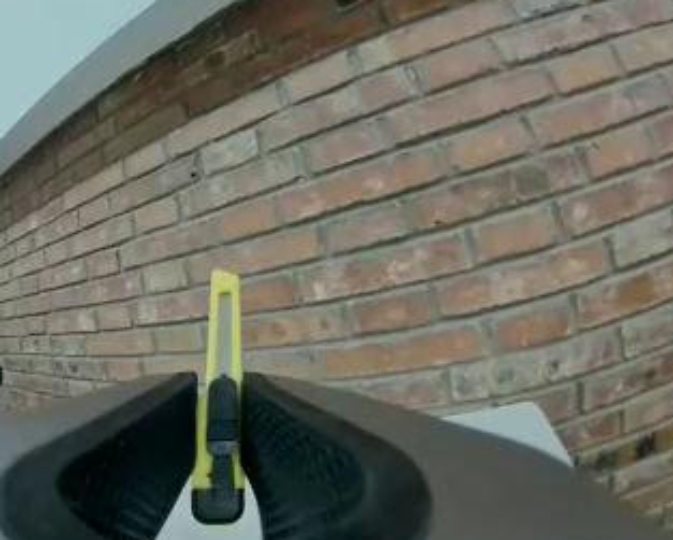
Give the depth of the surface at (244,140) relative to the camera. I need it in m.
~0.469 meters
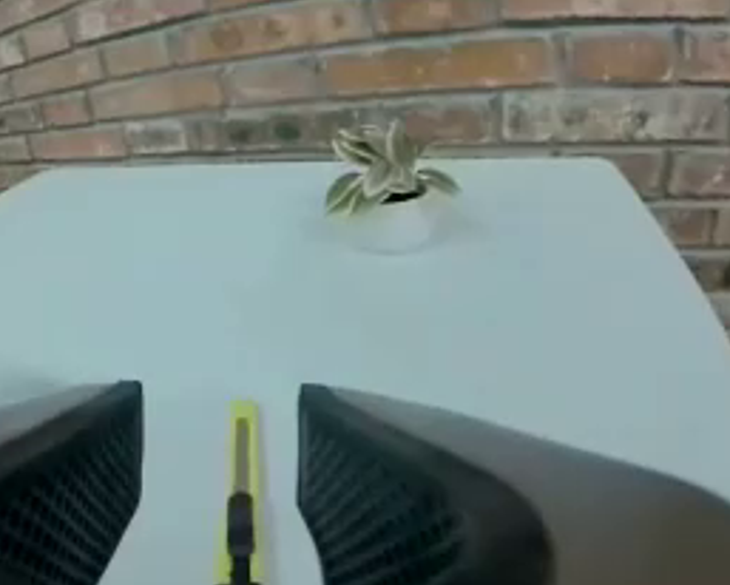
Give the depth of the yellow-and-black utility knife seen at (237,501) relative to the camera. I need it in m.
~0.161 meters
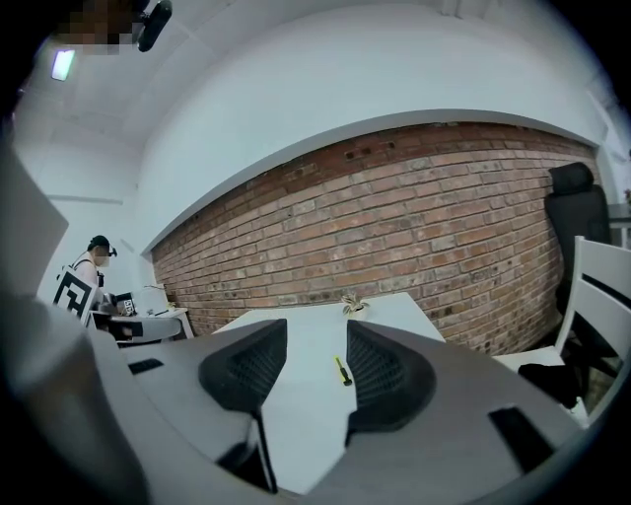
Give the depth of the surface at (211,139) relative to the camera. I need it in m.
~0.634 meters
